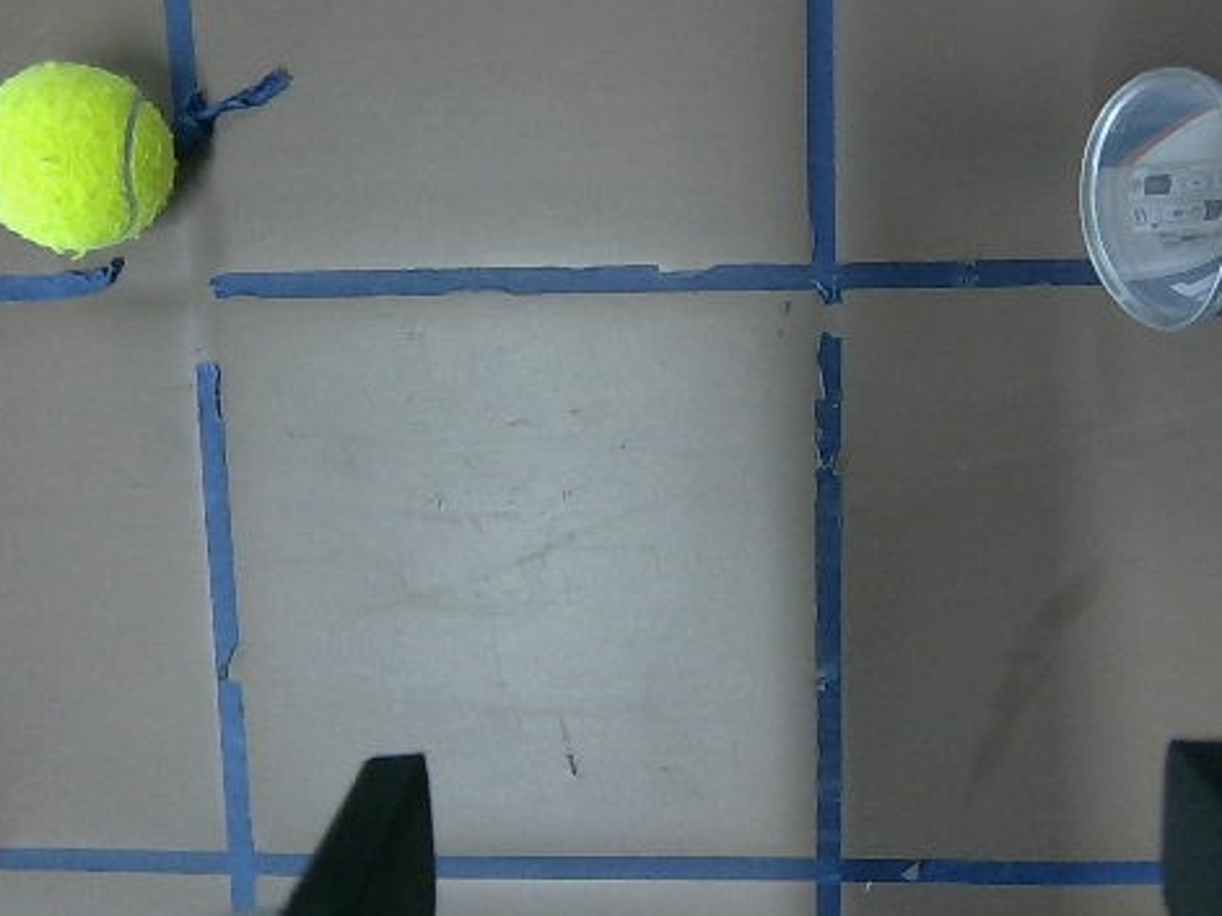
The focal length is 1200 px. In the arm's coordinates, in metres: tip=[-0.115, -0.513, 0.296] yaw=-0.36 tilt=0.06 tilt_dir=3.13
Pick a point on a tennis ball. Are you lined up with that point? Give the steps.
Tennis ball: at (68, 162)
Spot straight below the gripper: (769, 401)
Error right in the picture ≈ -0.235 m
Error up in the picture ≈ 0.091 m
Picture right, in the arm's axes = (cos(yaw), sin(yaw)) = (cos(-0.36), sin(-0.36)) = (0.936, -0.352)
Picture up, in the arm's axes = (-sin(yaw), cos(yaw)) = (0.352, 0.936)
Move = error right × picture right + error up × picture up = -0.235 × (0.936, -0.352) + 0.091 × (0.352, 0.936) = (-0.188, 0.168) m
Target = tip + move = (-0.115, -0.513) + (-0.188, 0.168) = (-0.303, -0.345) m
Distance to move = √((-0.188)² + 0.168²) = 0.252 m
Lined up (within 0.02 m)? 0.252 ≥ 0.02, so no
